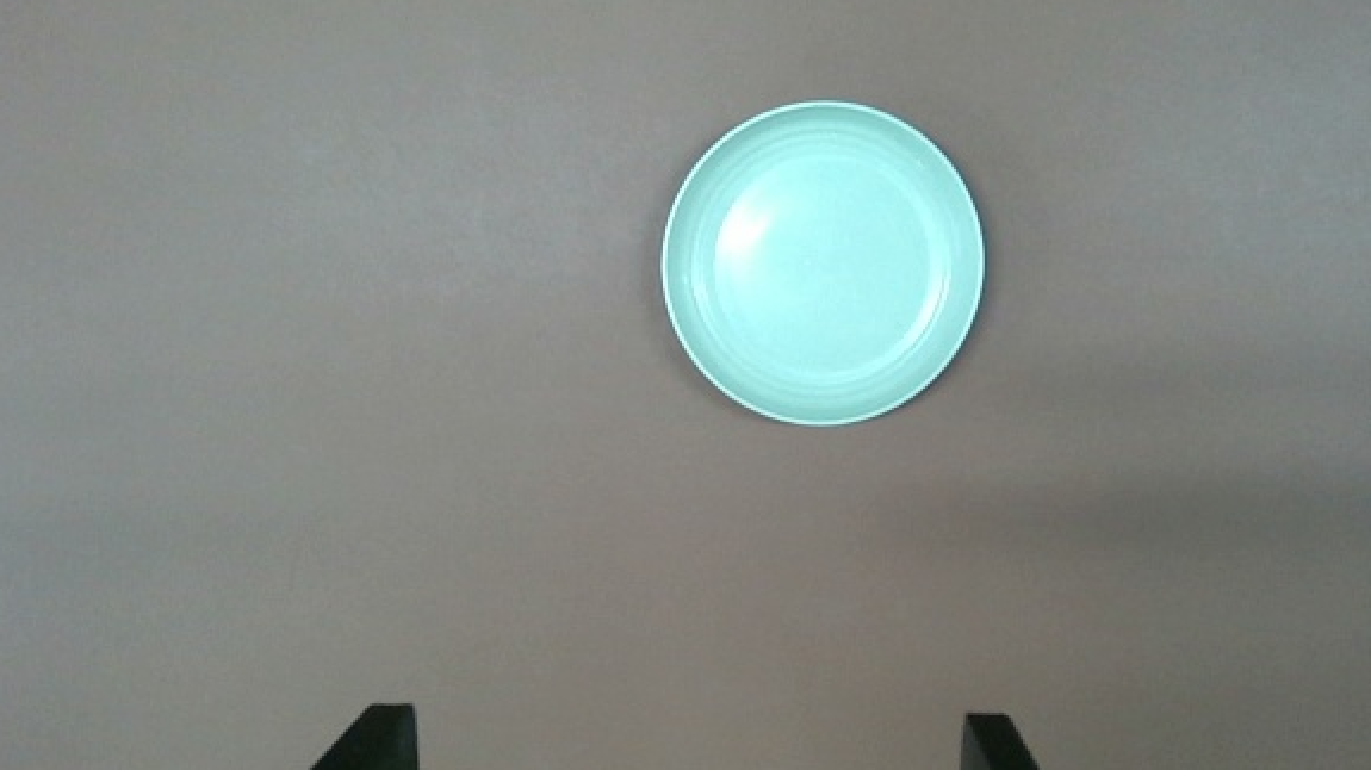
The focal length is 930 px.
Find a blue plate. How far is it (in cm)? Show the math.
Location: (823, 253)
Edge pixels: (823, 103), (823, 423)
Size in pixels = 423 − 103 = 320 px
True size ≈ 19.8 cm
Distance = focal length × true size / size in pixels = 930 × 19.8 / 320 = 57.5 cm
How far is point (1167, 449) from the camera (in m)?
0.603
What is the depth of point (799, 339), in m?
0.603
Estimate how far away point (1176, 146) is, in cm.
57.4
